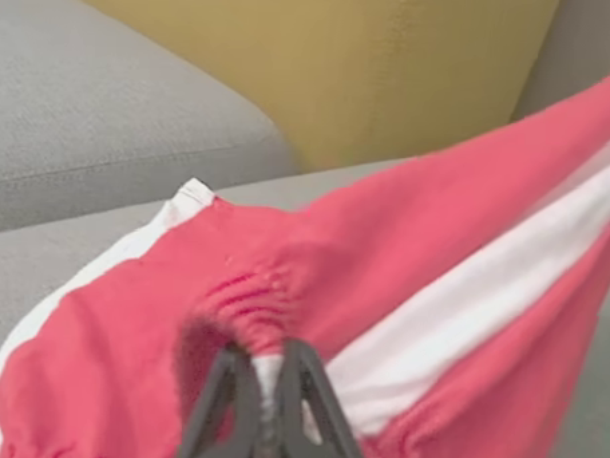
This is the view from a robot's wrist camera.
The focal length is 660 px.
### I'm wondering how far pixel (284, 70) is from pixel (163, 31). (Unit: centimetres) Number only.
23.6

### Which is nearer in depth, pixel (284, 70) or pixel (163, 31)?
pixel (284, 70)

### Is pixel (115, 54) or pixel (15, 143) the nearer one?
pixel (15, 143)

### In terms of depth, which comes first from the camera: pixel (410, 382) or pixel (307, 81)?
pixel (410, 382)

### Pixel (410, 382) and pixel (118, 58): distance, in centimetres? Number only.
62.3

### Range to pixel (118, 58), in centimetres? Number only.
69.5

